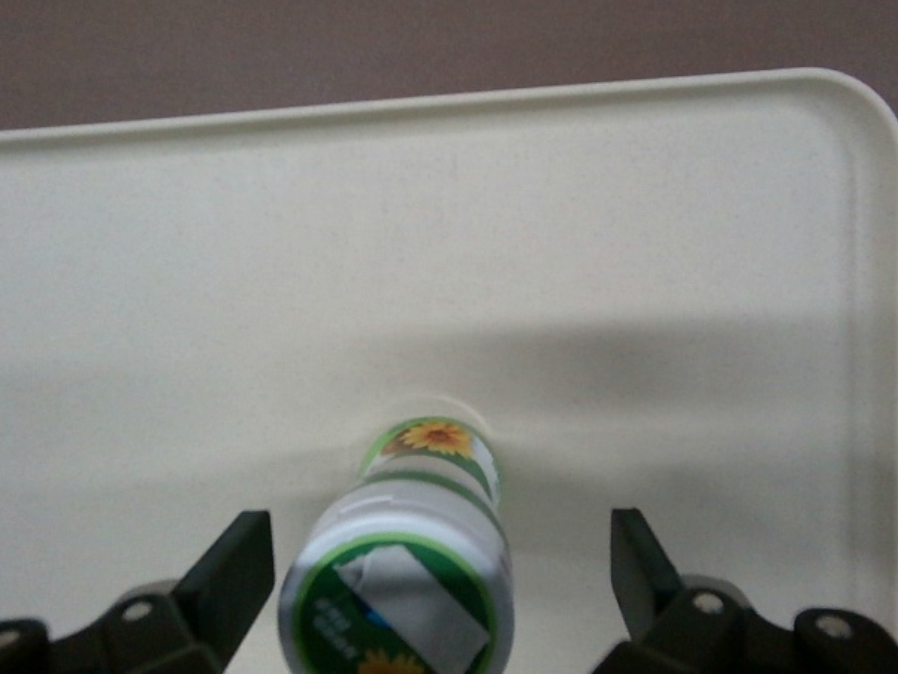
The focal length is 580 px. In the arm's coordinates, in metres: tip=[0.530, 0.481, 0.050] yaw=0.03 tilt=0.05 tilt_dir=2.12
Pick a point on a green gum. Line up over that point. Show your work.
Green gum: at (407, 585)
Spot straight below the gripper: (444, 513)
Gap right in the picture ≈ -0.005 m
Gap up in the picture ≈ -0.004 m
Picture right, in the arm's axes = (cos(yaw), sin(yaw)) = (cos(0.03), sin(0.03)) = (1.000, 0.030)
Picture up, in the arm's axes = (-sin(yaw), cos(yaw)) = (-0.030, 1.000)
Move = gap right × picture right + gap up × picture up = -0.005 × (1.000, 0.030) + (-0.004) × (-0.030, 1.000) = (-0.005, -0.004) m
Target = tip + move = (0.530, 0.481) + (-0.005, -0.004) = (0.525, 0.477) m
Distance to move = √((-0.005)² + (-0.004)²) = 0.006 m
Lined up before the move (within 0.02 m)? 0.006 < 0.02, so yes
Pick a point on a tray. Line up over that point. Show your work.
Tray: at (668, 256)
Spot straight below the gripper: (444, 513)
Gap right in the picture ≈ 0.076 m
Gap up in the picture ≈ 0.068 m
Picture right, in the arm's axes = (cos(yaw), sin(yaw)) = (cos(0.03), sin(0.03)) = (1.000, 0.030)
Picture up, in the arm's axes = (-sin(yaw), cos(yaw)) = (-0.030, 1.000)
Move = gap right × picture right + gap up × picture up = 0.076 × (1.000, 0.030) + 0.068 × (-0.030, 1.000) = (0.074, 0.070) m
Target = tip + move = (0.530, 0.481) + (0.074, 0.070) = (0.604, 0.551) m
Distance to move = √(0.074² + 0.070²) = 0.102 m
Lined up before the move (within 0.02 m)? 0.102 ≥ 0.02, so no
